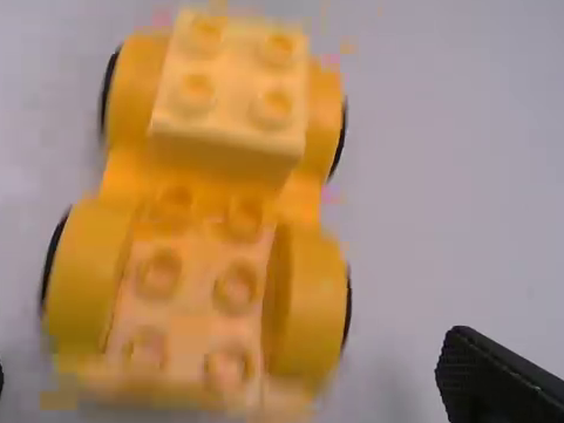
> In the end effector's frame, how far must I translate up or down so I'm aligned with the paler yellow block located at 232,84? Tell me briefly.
Shift 0.049 m up.
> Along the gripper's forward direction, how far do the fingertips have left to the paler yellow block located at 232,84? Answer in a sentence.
To be level with the paler yellow block located at 232,84, the gripper must still advance 0.029 m.
